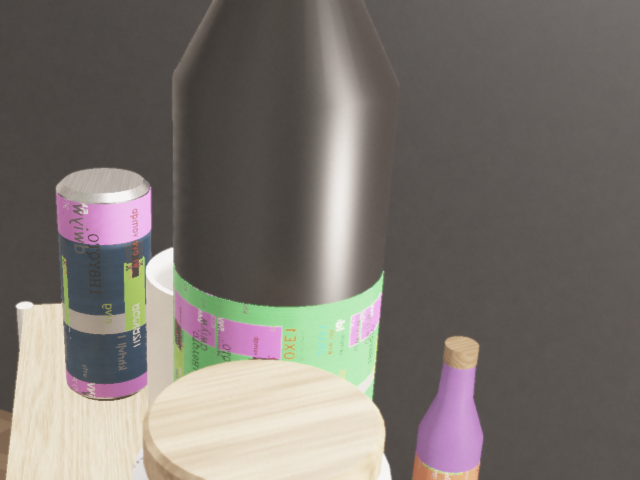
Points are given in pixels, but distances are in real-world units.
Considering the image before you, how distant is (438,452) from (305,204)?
556mm

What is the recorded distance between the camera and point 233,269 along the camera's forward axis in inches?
13.71

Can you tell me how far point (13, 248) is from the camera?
138.3 centimetres

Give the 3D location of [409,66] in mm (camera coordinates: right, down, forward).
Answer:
(100, -195, 1044)

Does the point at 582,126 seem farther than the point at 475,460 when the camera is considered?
Yes

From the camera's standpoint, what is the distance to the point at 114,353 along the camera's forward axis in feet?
1.806

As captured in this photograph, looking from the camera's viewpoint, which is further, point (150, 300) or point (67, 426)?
point (67, 426)

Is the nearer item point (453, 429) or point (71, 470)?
point (71, 470)

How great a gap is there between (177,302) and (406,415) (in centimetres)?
86.2

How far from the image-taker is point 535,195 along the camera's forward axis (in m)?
1.035

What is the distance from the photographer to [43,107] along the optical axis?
4.178ft

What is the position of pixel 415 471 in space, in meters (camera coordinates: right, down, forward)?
(0.090, 0.217, 0.873)

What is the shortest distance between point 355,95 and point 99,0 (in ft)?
3.065

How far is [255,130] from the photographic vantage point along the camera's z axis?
32.6 cm

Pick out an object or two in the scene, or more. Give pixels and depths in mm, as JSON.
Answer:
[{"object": "can", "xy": [104, 280], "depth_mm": 531}]

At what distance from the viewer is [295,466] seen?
10.91 inches

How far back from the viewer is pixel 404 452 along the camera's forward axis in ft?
4.002

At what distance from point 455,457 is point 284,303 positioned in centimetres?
53.5
